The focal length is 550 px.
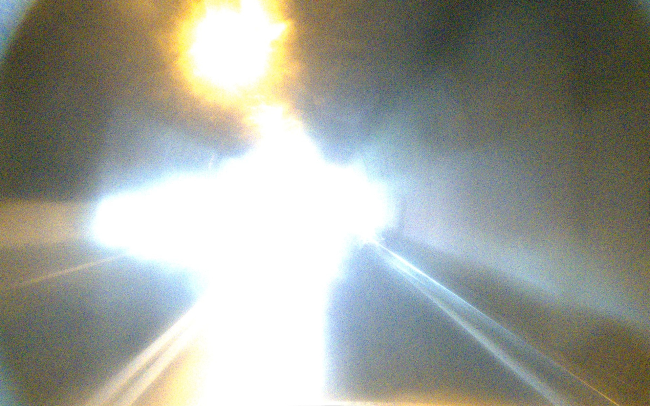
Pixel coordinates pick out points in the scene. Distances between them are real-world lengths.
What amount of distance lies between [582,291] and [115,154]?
15.6 m

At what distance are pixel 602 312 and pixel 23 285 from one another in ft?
30.0

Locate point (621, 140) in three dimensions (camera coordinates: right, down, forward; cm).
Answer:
(346, -67, 650)

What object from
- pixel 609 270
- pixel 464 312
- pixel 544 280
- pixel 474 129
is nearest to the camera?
pixel 609 270

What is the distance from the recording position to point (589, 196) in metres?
7.38

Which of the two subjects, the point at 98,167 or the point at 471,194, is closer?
the point at 471,194

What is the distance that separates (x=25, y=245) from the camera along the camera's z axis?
49.5 ft

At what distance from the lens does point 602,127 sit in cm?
697

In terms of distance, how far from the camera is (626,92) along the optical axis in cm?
646

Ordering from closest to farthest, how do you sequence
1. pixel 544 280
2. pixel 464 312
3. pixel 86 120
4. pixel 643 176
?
pixel 643 176, pixel 464 312, pixel 544 280, pixel 86 120

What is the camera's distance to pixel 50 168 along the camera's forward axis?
18061mm

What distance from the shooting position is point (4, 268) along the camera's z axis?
1210cm

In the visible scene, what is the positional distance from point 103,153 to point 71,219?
2598mm

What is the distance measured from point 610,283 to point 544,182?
8.30 ft

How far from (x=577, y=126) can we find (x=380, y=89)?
10516mm

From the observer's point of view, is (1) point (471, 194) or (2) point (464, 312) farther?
(1) point (471, 194)

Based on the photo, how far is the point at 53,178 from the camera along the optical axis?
18.1 m

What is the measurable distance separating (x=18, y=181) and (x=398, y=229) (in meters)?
14.7

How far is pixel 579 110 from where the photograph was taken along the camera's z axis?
24.8ft

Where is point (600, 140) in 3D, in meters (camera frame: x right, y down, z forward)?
(3.55, -0.74, 7.18)

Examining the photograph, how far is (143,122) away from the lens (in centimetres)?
2013

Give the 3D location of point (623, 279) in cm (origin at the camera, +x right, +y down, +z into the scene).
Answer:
(340, 88, 634)

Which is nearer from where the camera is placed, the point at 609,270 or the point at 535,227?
the point at 609,270
